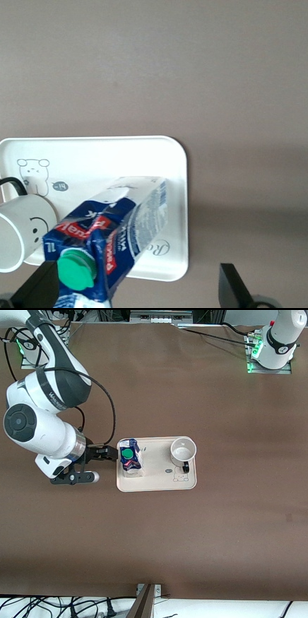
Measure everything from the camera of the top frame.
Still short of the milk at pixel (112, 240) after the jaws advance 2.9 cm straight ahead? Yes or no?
yes

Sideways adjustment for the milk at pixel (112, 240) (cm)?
2.9 cm left

